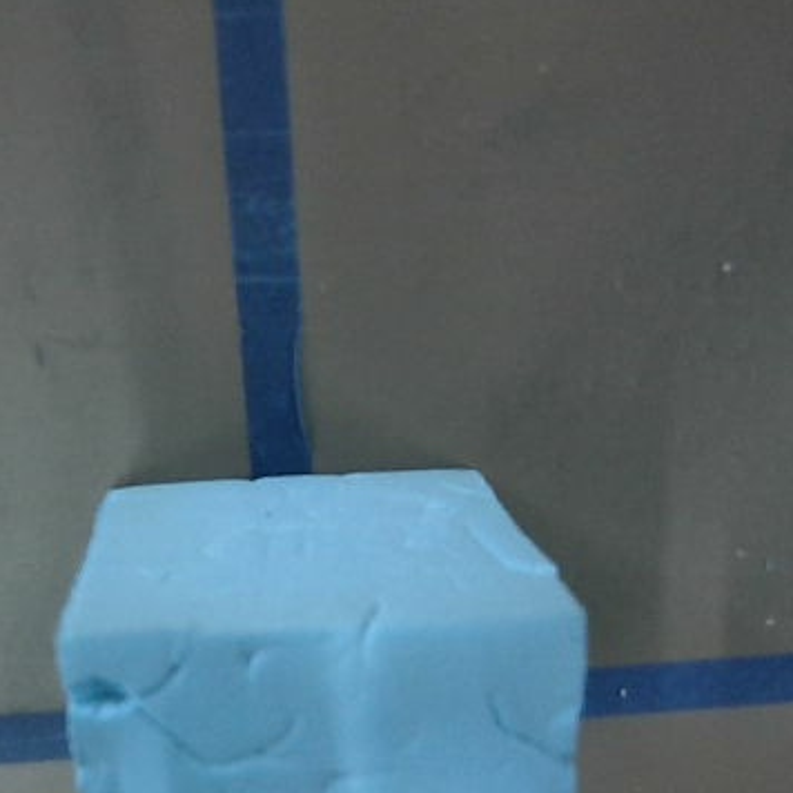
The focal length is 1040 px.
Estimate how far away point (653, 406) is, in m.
0.168
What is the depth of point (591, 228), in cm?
15.8
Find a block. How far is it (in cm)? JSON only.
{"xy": [324, 673], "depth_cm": 11.6}
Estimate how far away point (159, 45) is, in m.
0.149
